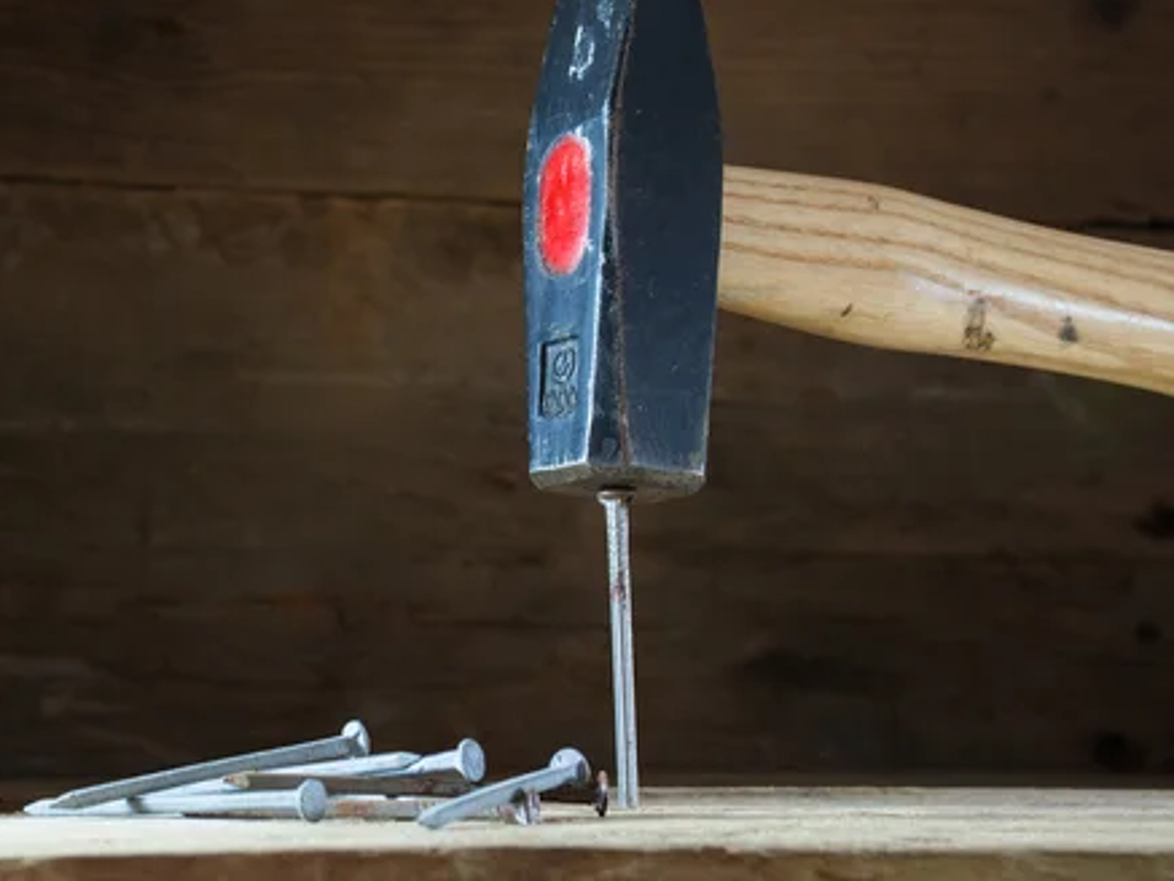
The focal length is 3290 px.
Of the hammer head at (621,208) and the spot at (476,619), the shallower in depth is the hammer head at (621,208).
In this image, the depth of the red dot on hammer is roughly 57.0 cm.
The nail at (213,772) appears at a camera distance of 55.9 cm.
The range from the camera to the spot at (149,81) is 75.1 cm.
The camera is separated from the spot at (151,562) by 73.6 cm.
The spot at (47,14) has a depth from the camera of 74.9 cm.
